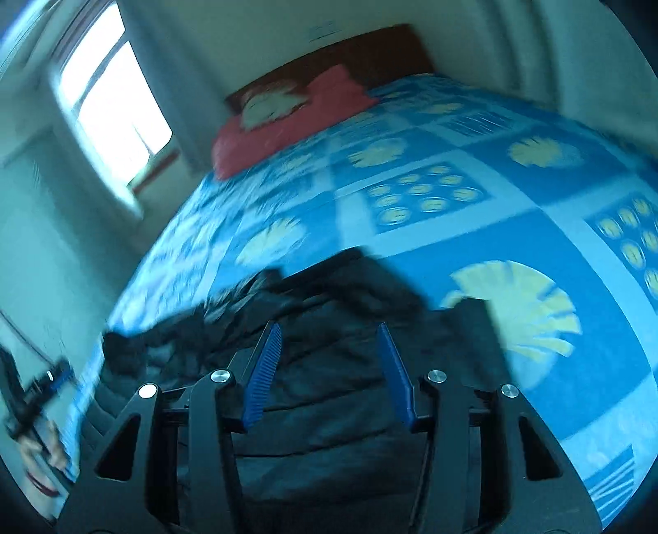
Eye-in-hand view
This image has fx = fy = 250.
Report the point-to-point distance between the surface at (277, 231) and the surface at (354, 56).
A) 28.1 centimeters
B) 122.4 centimeters
C) 255.3 centimeters
D) 58.7 centimeters
B
What's the camera's distance to the surface at (158, 316)?
A) 75.0 centimeters
B) 43.0 centimeters
C) 24.6 centimeters
B
How much further away from here is the surface at (424, 293) than the surface at (408, 351)?
A) 39.8 centimeters
B) 13.8 centimeters
C) 23.5 centimeters
D) 8.1 centimeters
B
Say the depth of the surface at (457, 84).
A) 35.0 centimeters
B) 52.1 centimeters
C) 77.7 centimeters
D) 23.5 centimeters
C
Depth estimate for the surface at (277, 231), please.
A) 69.3 centimeters
B) 110.8 centimeters
C) 43.4 centimeters
C
How far away from the viewer does the surface at (354, 56) sit?
A) 101.2 centimeters
B) 195.1 centimeters
A
Report the point-to-point distance between the surface at (424, 293) and the surface at (457, 84).
A) 108.4 centimeters
B) 54.9 centimeters
C) 27.8 centimeters
A
At what distance from the camera does the surface at (544, 237) appear?
A) 18.9 centimeters
B) 8.9 centimeters
C) 27.6 centimeters
D) 13.0 centimeters
A
